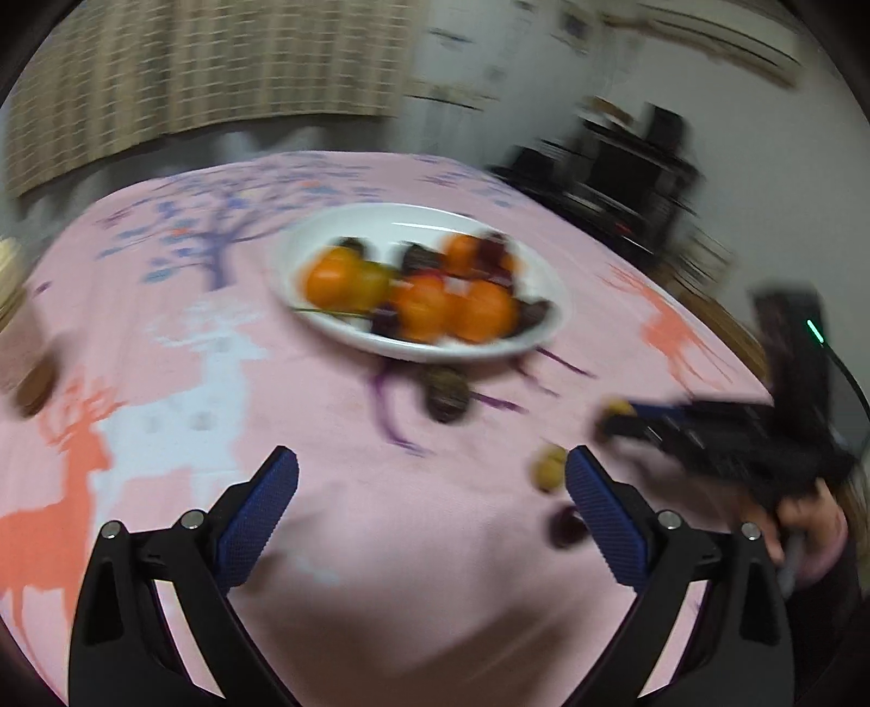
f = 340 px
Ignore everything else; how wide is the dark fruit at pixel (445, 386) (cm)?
2.7 centimeters.
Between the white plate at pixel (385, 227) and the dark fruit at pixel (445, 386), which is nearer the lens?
The dark fruit.
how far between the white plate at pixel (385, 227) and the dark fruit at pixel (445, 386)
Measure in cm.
23.4 centimeters.
